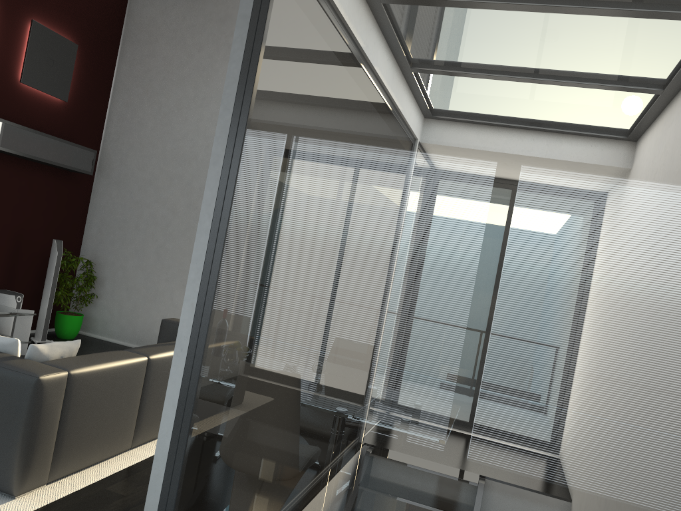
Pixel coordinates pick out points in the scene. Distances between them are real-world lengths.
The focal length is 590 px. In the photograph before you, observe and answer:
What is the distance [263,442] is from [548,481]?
2.86 ft

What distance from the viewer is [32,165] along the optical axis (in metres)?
6.60

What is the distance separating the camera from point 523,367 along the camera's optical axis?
170 centimetres

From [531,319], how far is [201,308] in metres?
1.06

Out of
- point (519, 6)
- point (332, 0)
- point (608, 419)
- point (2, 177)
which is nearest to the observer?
point (608, 419)

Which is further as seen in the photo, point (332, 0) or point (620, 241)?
point (332, 0)

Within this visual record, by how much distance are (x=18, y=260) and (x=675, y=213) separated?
680cm

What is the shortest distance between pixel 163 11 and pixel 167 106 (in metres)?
1.22

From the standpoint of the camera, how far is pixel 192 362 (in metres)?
1.99

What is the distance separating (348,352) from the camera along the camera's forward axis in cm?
185

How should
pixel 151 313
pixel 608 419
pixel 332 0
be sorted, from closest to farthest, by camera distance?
1. pixel 608 419
2. pixel 332 0
3. pixel 151 313

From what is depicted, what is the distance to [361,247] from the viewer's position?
1.85 m

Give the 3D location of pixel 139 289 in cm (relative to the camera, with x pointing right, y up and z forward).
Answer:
(-248, -42, 730)

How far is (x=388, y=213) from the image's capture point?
184 centimetres

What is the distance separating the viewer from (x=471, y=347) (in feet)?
5.72

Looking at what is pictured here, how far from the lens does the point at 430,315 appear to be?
70.2 inches

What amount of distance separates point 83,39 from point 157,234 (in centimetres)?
245

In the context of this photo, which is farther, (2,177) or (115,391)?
(2,177)

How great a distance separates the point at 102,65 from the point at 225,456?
6.73 m

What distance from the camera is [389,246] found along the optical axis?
1.83 meters

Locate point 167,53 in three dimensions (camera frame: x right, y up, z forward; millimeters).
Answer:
(-2170, 2528, 7386)

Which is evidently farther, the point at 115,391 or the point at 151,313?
the point at 151,313

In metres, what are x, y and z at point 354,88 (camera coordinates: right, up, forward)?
(0.04, 0.53, 1.89)
